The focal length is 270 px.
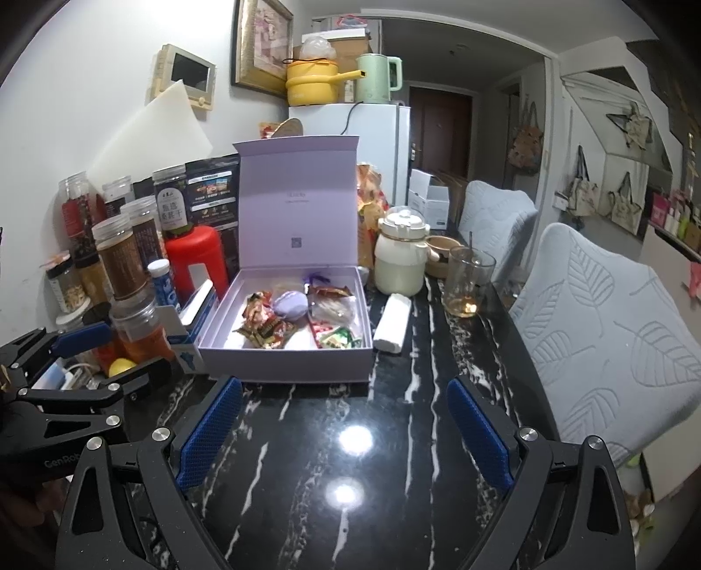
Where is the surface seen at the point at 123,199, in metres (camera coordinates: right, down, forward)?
(-0.354, -0.159, 0.300)

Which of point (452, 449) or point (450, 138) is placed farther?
point (450, 138)

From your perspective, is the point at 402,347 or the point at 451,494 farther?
the point at 402,347

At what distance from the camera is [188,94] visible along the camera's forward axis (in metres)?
0.439

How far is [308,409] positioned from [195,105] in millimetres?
744

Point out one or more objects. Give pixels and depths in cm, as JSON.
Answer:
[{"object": "purple round soft pouch", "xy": [289, 303], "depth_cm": 41.6}, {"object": "cream jug", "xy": [401, 259], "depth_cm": 45.2}, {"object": "lilac gift box", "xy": [285, 364], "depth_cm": 31.6}, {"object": "white rolled tissue pack", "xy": [393, 322], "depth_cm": 41.3}, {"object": "spoon", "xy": [470, 241], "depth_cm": 45.4}]

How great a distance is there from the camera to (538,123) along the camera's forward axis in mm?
1378

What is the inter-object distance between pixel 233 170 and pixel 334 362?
400 mm

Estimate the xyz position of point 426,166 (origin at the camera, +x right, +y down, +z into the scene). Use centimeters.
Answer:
(117.7, -191.1, 344.0)

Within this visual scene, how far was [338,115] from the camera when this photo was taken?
0.918 metres

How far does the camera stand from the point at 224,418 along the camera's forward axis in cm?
9.5

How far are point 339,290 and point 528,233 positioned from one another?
478 mm

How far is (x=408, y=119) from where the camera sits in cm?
89.3

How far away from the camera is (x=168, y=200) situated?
1.087ft

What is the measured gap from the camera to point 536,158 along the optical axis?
1.462 meters

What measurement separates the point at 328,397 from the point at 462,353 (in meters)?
0.213

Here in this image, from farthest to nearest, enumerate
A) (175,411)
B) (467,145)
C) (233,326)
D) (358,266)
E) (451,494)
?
(467,145) > (358,266) > (233,326) > (175,411) > (451,494)

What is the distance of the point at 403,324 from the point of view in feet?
1.367
